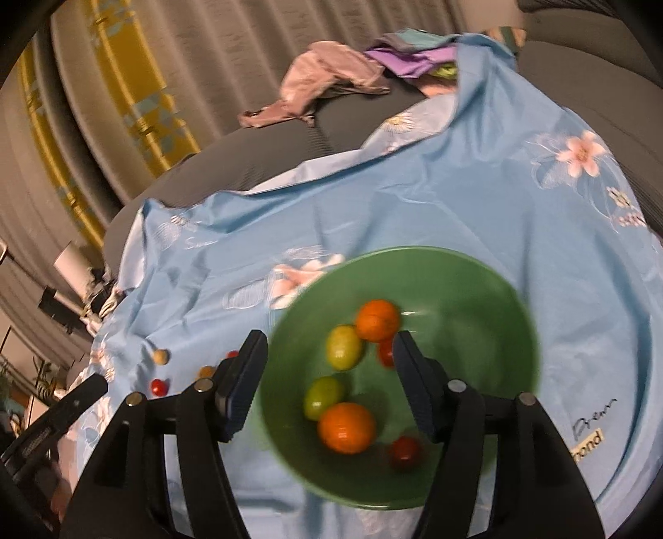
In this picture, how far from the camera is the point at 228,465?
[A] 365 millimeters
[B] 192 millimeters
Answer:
[B]
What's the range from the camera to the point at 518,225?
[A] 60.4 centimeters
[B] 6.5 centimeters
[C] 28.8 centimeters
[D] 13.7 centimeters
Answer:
[C]
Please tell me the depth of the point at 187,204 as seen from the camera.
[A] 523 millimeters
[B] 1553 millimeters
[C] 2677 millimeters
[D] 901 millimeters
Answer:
[A]
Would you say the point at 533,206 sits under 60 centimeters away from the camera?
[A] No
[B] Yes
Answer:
[B]
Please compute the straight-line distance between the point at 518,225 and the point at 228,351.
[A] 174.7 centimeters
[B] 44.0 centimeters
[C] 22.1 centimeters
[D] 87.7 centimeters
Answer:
[B]
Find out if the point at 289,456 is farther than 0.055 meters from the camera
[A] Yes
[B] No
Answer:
[A]
